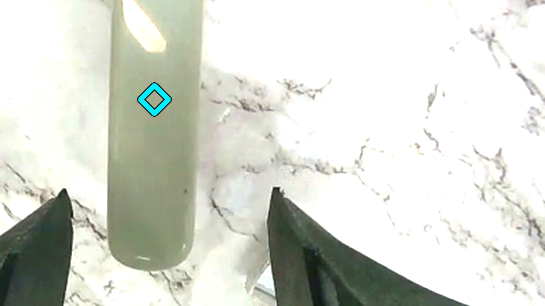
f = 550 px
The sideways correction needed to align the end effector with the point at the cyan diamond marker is 0.5 centimetres left.
